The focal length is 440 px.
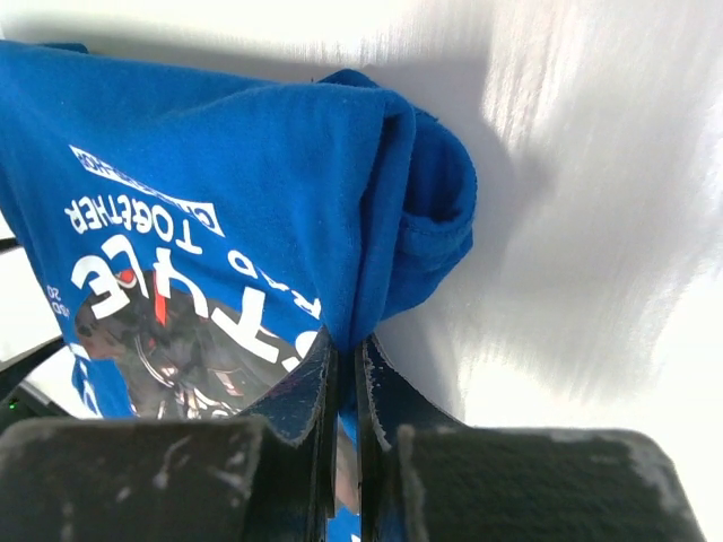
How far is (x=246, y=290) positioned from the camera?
170 mm

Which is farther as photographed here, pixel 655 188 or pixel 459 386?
pixel 459 386

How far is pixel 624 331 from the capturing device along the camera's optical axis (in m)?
0.121

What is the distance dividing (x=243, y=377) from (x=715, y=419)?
0.163 metres

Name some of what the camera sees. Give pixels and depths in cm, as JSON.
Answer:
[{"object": "blue shirt", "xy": [247, 203], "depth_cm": 14.3}]

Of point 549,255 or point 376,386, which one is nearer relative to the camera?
point 376,386

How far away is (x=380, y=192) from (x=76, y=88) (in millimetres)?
133

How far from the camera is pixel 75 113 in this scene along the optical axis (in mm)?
168

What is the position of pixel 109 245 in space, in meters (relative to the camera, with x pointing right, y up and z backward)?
(-0.121, 0.013, -0.207)

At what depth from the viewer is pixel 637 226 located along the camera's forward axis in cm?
10.7

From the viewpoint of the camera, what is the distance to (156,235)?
0.605 feet

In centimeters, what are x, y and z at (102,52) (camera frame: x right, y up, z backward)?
(-11.1, 9.4, -18.5)

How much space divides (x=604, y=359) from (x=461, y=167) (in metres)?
0.070

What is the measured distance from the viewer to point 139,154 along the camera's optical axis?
6.22 inches

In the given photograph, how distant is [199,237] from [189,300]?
0.035 metres

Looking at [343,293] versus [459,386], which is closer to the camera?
[343,293]

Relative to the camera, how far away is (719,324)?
0.108m

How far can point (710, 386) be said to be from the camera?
0.379 ft
